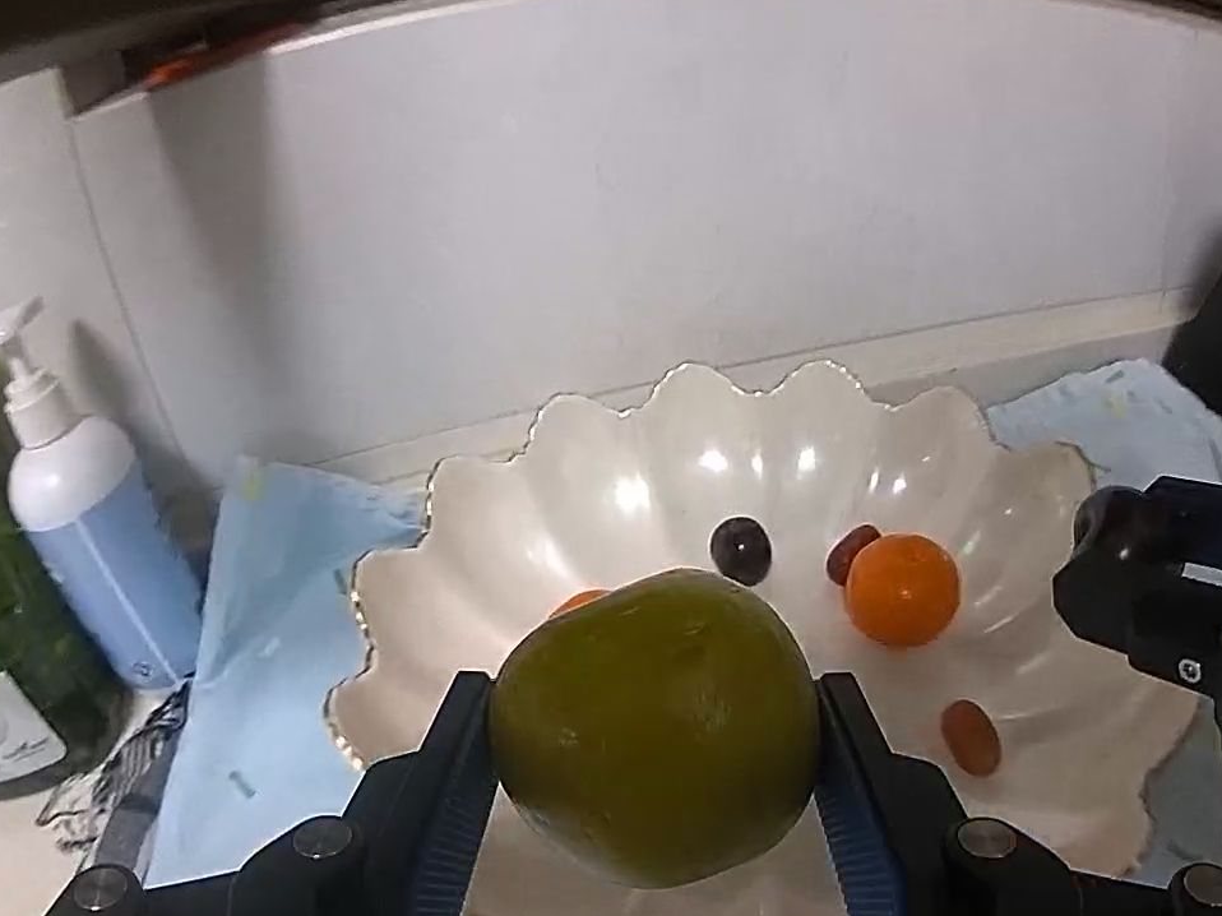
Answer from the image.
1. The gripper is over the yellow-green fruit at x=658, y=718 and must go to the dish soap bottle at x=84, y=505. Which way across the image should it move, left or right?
left
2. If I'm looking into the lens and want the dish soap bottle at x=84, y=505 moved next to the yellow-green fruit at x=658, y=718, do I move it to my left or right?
left
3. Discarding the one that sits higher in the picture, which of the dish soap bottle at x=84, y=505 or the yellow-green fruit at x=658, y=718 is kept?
the yellow-green fruit
